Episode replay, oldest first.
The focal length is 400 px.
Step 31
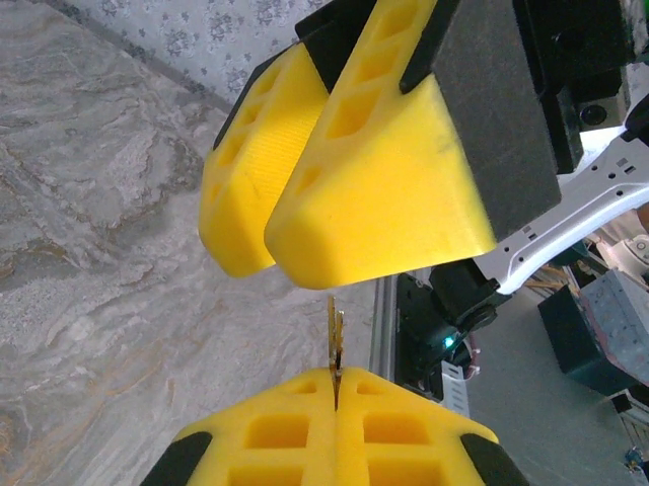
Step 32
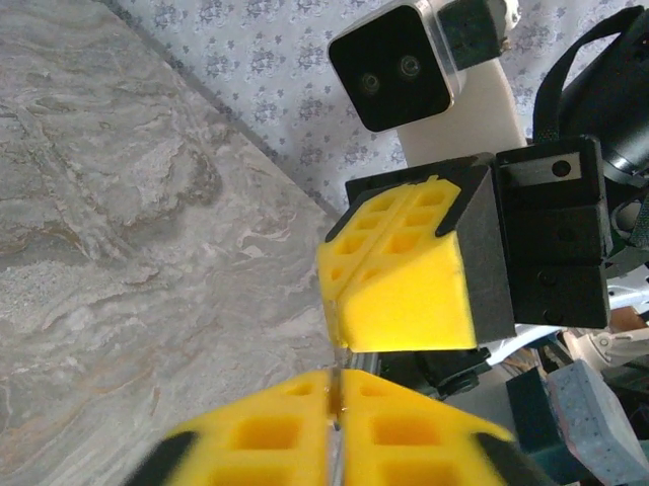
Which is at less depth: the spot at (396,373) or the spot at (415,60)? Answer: The spot at (415,60), it seems.
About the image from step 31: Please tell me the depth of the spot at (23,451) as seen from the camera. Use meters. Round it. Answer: About 0.26m from the camera.
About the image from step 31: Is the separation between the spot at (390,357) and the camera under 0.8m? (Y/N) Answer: Y
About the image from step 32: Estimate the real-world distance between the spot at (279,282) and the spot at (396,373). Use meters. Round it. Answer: ~0.19m
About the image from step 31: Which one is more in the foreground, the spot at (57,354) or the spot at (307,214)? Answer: It's the spot at (307,214).
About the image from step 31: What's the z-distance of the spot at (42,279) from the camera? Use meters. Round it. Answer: Roughly 0.34m.
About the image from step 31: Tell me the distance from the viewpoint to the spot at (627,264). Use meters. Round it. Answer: The camera is 1.26m from the spot at (627,264).
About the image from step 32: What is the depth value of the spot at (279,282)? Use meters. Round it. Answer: 0.53m, roughly.
